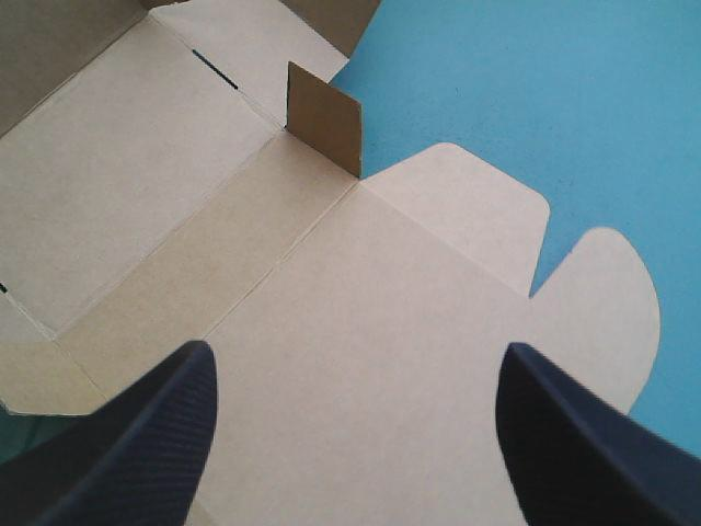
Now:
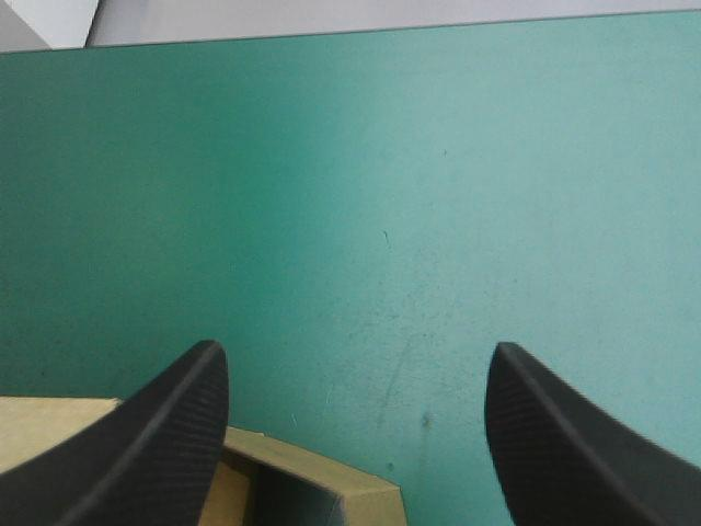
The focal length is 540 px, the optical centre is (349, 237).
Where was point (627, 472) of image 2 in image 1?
on the gripper
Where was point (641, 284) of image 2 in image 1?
[641, 139]
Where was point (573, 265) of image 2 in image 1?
[594, 123]
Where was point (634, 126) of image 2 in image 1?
[643, 52]
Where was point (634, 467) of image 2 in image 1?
on the gripper
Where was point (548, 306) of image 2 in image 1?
[573, 144]
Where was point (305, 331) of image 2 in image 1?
[388, 138]
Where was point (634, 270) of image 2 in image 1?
[637, 131]
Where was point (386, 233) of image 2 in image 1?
[455, 89]
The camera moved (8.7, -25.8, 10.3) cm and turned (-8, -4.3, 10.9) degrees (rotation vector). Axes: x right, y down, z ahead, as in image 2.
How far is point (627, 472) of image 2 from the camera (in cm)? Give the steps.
Same point in image 1: it moves with the camera, so can't triangulate
Depth ≈ 7.2 cm
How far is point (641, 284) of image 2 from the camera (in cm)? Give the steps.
Same point in image 1: (641, 139)
Lens distortion: small
With the camera's turn undone = (641, 139) rotated by (8, 4.3, -10.9) degrees = (676, -11)
Disparity in y = -11 - 284 = -295 px
Pixels from centre = -11 - 237 = -248 px
Depth = (focal length * move down - pixels from centre * move ahead) / disparity = (540 * (-25.8) - (-248) * 10.3) / (-295) = (-13932 - (-2554.4)) / (-295) = -11377.6 / (-295) = 38.6 cm
